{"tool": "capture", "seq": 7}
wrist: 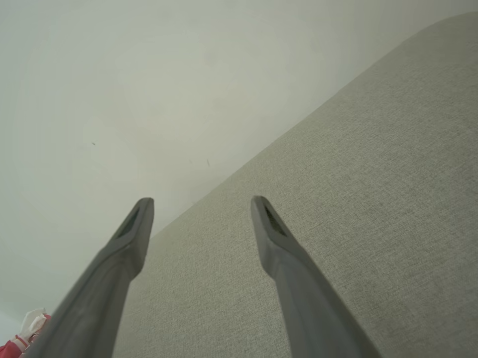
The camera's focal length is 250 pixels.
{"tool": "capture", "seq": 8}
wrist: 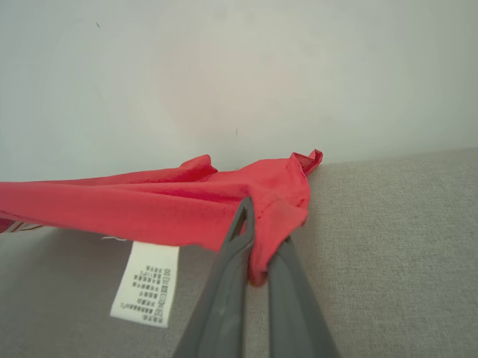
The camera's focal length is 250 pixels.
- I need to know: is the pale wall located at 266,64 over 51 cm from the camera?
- nope
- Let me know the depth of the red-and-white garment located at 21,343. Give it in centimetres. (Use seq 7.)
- 39.9 cm
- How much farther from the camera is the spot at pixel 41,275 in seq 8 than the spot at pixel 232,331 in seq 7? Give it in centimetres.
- 6.1 cm
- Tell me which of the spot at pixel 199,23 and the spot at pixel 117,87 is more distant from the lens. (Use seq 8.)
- the spot at pixel 117,87
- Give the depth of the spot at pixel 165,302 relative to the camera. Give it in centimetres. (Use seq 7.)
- 31.4 cm
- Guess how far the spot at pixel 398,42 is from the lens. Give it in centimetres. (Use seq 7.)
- 56.3 cm
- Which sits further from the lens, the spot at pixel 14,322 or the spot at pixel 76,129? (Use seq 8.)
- the spot at pixel 76,129
